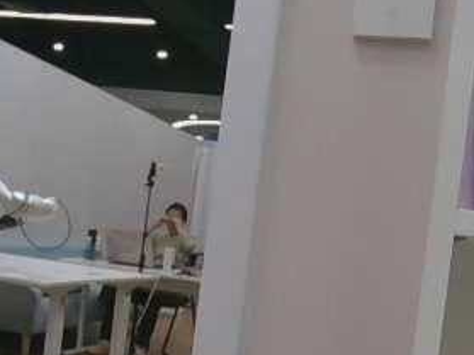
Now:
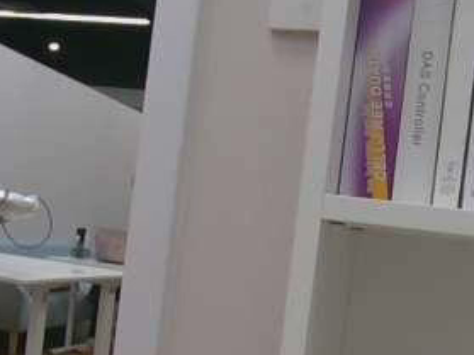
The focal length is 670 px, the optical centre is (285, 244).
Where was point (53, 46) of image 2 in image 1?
[57, 46]
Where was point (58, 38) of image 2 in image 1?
[62, 38]
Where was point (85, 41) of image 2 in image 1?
[90, 41]
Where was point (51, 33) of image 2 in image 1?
[56, 33]
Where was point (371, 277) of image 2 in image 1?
[460, 289]
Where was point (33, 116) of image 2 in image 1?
[43, 117]
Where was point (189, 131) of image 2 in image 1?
[269, 139]
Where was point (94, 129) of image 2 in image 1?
[103, 130]
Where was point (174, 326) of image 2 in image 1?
[253, 338]
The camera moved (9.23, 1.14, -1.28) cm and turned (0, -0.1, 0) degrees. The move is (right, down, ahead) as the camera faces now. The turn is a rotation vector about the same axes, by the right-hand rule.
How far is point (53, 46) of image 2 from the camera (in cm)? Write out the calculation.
Same point in image 1: (57, 46)
Lens distortion: small
With the camera's turn undone = (57, 46) rotated by (0, 0.1, 0) degrees = (58, 46)
Shift in x = 58 - 53 = 5 px, too small to triangulate
Depth ~ 647.2 cm
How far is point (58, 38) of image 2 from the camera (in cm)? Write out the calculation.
Same point in image 1: (62, 38)
Lens distortion: small
With the camera's turn undone = (62, 38) rotated by (0, 0.1, 0) degrees = (63, 38)
Shift in x = 63 - 58 = 5 px, too small to triangulate
Depth ~ 650.9 cm
